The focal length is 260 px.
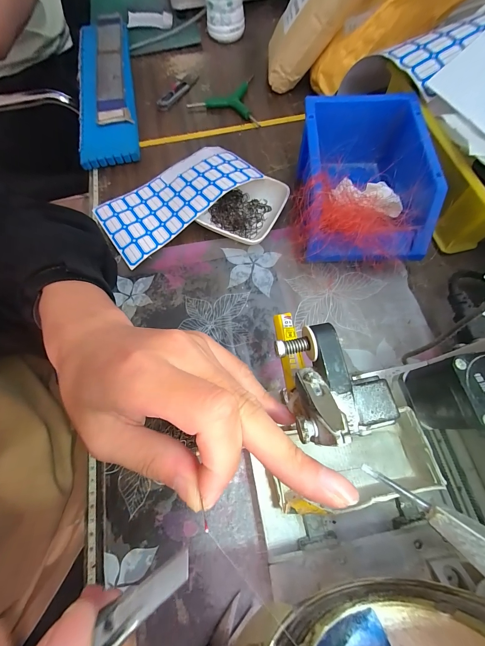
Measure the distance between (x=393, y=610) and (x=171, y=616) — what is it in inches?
7.13

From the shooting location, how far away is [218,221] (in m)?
0.330

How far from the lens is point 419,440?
0.628 feet

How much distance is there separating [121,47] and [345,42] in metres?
0.356

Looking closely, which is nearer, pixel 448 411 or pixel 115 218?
pixel 448 411

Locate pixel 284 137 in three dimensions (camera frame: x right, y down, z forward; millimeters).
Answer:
(59, -262, 372)

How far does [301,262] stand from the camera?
0.313 metres

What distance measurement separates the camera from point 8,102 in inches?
20.48

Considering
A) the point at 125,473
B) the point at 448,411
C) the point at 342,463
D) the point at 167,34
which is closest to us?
the point at 448,411

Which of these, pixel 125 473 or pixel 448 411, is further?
pixel 125 473

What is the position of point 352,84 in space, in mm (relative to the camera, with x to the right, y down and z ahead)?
(147, -319, 352)

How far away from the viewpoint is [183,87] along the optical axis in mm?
434

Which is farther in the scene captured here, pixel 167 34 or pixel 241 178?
pixel 167 34

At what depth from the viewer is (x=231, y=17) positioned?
463mm

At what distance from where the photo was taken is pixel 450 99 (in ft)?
0.896

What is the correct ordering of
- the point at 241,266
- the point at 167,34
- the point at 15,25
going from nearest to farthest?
the point at 241,266
the point at 15,25
the point at 167,34

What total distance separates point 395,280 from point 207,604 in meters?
0.342

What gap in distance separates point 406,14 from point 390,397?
48.6cm

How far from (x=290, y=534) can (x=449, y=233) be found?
0.330 metres

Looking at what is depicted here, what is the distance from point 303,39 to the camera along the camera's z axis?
354 millimetres

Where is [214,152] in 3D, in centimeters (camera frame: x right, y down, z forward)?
(-3.8, -23.5, 36.4)

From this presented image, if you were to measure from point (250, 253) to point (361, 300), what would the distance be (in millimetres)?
136

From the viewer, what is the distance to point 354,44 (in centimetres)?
35.0
